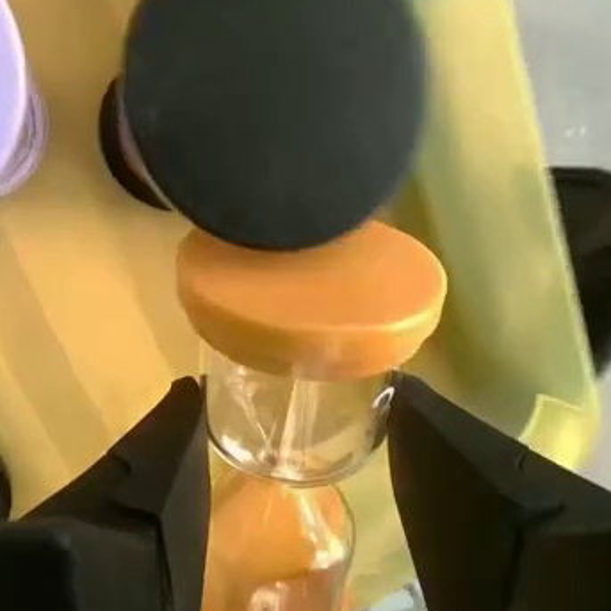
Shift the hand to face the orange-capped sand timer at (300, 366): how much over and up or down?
Left: 0.004 m; up: 0.021 m

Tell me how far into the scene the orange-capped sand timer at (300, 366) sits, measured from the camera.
~0.077 m

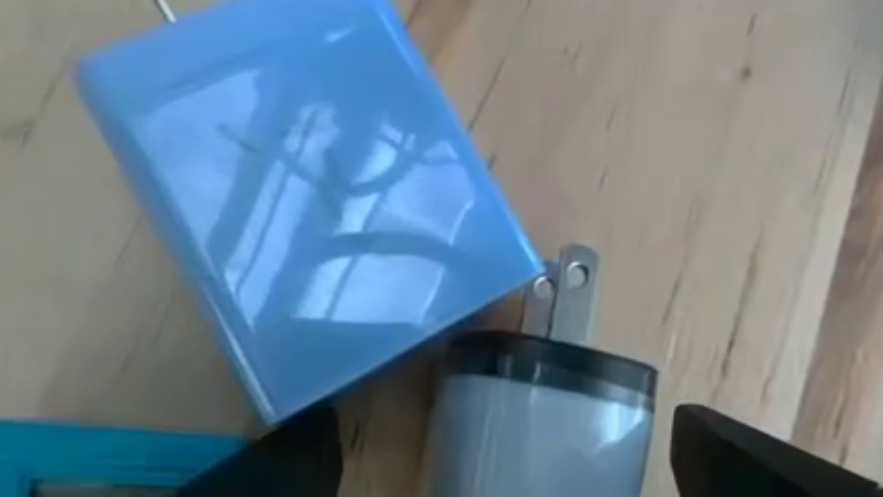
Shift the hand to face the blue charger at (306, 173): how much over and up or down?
Left: 0.031 m; up: 0.042 m

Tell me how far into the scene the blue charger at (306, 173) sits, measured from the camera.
~0.091 m

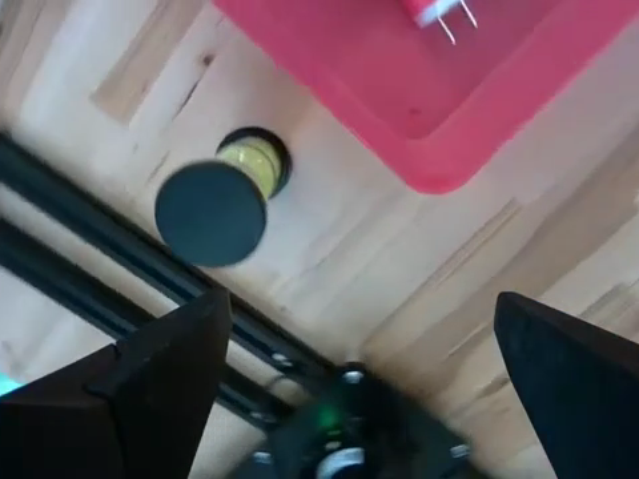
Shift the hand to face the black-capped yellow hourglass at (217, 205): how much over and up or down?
Left: 0.053 m; up: 0.011 m

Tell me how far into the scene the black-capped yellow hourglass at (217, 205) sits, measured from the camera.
~0.172 m

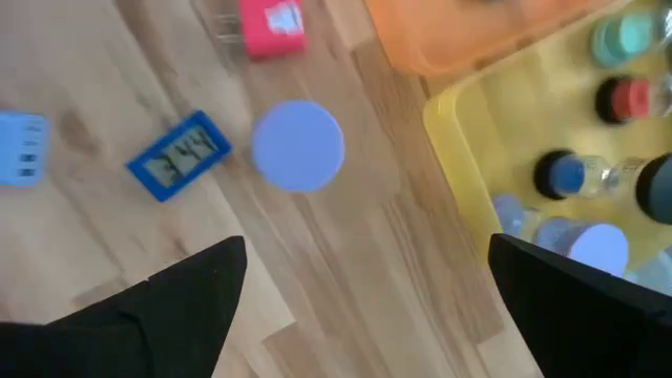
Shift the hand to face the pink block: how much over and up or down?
Left: 0.055 m; up: 0.077 m

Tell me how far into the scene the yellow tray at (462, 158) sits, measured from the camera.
~0.229 m

